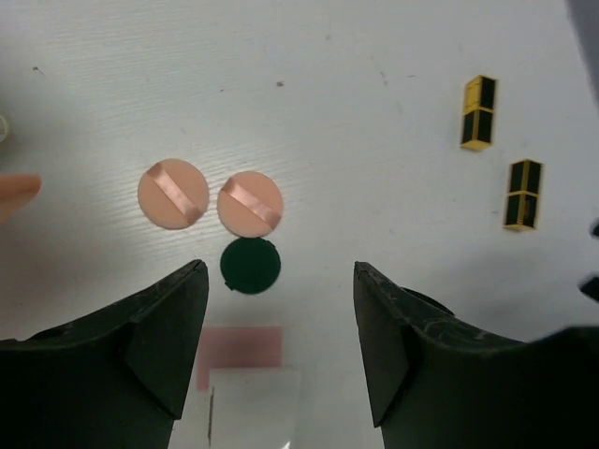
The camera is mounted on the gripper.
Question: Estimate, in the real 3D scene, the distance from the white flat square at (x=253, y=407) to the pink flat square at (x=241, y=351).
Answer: 4.6 cm.

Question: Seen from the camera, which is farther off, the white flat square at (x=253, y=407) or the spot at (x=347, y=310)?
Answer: The spot at (x=347, y=310).

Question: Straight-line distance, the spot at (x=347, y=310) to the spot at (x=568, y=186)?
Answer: 31.1 cm.

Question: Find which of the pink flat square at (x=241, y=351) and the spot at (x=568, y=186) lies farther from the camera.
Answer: The spot at (x=568, y=186).

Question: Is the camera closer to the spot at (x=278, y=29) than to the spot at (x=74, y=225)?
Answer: No.

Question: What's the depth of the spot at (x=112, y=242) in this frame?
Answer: 30.7 cm.

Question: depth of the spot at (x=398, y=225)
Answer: 37.2 cm.

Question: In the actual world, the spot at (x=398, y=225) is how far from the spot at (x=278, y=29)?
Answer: 22.7 cm.

